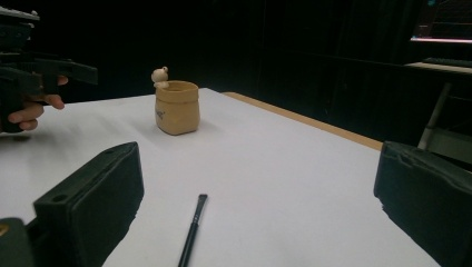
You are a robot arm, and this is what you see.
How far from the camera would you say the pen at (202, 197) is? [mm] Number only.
259

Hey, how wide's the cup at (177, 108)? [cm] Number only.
7.2

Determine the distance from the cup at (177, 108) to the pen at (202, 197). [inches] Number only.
7.2

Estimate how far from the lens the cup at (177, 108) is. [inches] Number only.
15.4

